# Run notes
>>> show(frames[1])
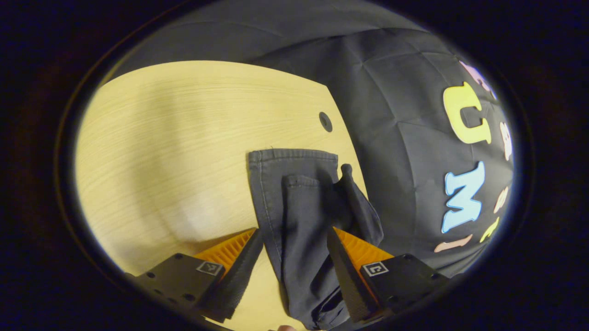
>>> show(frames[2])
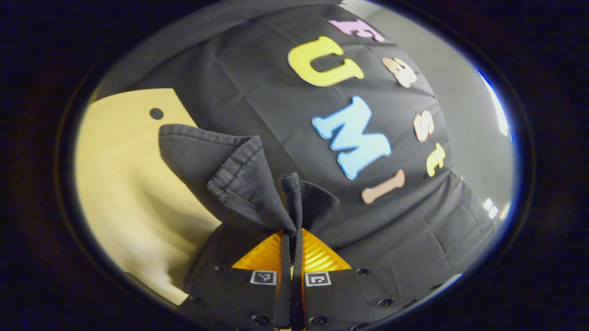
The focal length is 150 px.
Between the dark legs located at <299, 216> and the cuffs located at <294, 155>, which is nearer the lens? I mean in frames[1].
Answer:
the dark legs
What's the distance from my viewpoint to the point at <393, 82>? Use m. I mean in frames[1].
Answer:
0.443 meters
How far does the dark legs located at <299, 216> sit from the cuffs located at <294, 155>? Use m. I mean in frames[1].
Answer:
0.106 meters
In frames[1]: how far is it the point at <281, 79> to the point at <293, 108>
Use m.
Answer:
0.096 meters
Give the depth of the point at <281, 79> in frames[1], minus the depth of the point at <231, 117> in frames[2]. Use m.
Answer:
-0.192 meters
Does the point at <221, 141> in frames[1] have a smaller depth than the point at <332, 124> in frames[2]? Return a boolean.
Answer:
true
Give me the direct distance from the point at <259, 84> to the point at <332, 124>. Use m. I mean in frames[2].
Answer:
0.319 meters
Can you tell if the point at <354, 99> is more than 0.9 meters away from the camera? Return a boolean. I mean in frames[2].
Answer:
false
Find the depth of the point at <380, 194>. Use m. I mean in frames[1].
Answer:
0.608 meters
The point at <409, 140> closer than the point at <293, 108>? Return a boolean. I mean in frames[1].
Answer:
false
